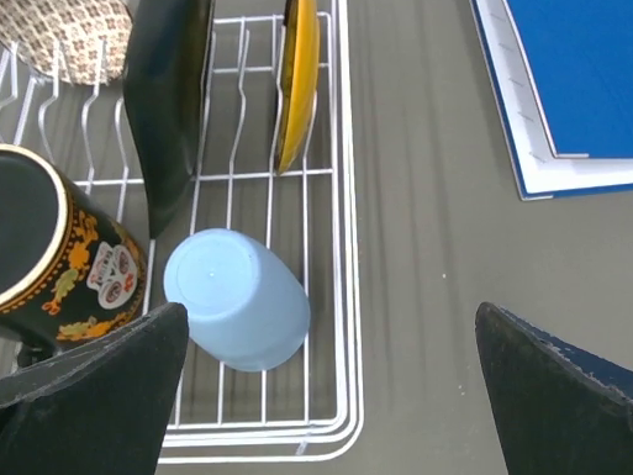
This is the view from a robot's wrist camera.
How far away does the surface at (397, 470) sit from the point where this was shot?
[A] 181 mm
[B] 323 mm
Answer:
B
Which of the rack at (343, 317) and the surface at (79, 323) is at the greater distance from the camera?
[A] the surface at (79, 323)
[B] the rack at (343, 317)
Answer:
B
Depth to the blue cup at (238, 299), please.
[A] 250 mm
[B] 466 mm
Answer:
A
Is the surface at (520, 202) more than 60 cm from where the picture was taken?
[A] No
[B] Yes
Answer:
A
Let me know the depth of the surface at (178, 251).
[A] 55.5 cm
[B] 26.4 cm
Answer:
B
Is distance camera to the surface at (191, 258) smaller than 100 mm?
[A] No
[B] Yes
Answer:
A
